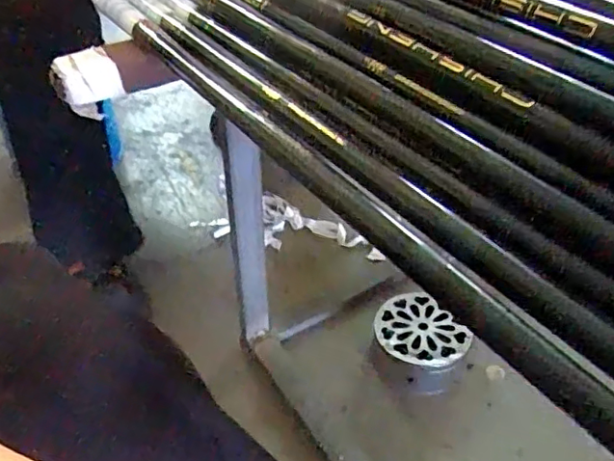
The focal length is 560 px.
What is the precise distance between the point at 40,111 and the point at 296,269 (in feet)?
1.541

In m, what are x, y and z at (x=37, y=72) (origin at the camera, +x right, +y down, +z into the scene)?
(-0.400, -0.234, 0.829)

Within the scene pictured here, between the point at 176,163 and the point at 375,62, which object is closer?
the point at 375,62

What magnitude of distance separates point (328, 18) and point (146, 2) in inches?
6.53

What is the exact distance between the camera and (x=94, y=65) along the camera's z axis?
15.64 inches

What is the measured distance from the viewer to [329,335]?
83.0 cm

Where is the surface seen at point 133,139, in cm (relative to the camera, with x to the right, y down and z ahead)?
(-38.2, -20.0, 123.1)

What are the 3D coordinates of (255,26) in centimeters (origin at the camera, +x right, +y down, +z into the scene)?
(-3.5, -14.0, 38.3)

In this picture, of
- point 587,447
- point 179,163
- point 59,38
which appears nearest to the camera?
point 587,447

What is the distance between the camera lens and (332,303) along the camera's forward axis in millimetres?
872

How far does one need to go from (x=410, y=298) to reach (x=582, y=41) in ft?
1.819

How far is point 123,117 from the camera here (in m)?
1.300

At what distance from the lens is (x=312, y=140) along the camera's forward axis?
30.1 centimetres

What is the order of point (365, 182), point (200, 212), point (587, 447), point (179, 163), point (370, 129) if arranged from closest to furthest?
point (365, 182) < point (370, 129) < point (587, 447) < point (200, 212) < point (179, 163)

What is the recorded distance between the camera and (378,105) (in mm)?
308

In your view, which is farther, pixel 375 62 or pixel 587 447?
pixel 587 447

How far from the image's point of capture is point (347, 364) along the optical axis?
807mm

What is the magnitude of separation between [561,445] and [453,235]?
0.593 meters

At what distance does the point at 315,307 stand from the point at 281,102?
0.573 meters

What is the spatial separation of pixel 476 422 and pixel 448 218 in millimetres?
590

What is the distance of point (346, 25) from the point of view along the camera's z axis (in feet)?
1.161

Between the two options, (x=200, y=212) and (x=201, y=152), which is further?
(x=201, y=152)

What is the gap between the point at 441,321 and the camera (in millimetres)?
798
